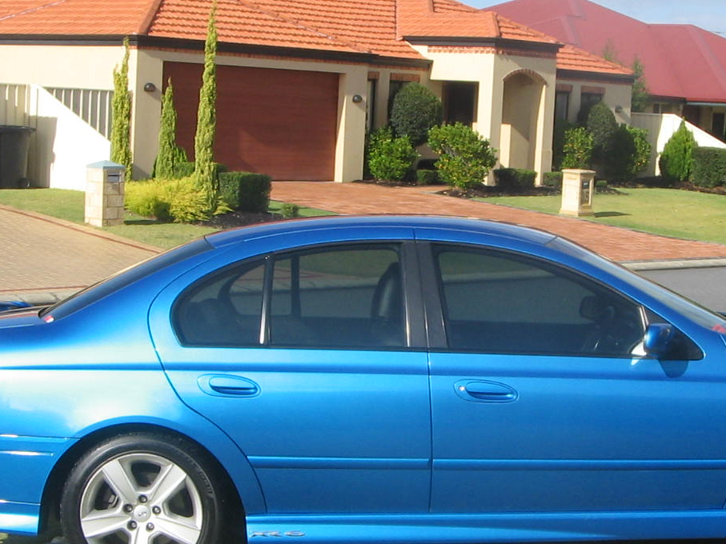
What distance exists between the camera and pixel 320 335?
5.53 m

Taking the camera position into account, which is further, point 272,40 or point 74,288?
point 272,40

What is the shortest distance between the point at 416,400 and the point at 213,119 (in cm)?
1994

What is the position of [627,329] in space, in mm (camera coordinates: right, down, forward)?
(1130, 243, 5563)

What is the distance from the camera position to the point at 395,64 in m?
32.4

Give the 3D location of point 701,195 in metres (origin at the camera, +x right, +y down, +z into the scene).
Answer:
(9.12, -2.07, 35.09)

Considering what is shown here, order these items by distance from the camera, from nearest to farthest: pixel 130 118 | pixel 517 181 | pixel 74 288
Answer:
pixel 74 288 → pixel 130 118 → pixel 517 181

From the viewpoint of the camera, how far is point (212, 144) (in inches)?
982

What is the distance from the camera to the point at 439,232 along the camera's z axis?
227 inches

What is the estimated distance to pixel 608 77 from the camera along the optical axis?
121ft

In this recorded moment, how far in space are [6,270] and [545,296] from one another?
1334cm

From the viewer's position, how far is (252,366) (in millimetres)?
5432

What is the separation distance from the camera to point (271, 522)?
18.0ft

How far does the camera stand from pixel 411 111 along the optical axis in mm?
31829

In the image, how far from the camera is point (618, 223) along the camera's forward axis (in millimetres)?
27160

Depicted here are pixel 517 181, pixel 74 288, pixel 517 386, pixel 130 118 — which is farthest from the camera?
pixel 517 181

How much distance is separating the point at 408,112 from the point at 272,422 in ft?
88.2

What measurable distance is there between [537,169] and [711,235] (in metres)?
7.91

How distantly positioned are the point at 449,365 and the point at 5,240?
16115 mm

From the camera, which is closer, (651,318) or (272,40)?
(651,318)

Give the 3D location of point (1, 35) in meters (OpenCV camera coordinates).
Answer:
(-8.27, -5.41, 31.10)

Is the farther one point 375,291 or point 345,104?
point 345,104

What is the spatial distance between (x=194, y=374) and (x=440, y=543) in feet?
4.24
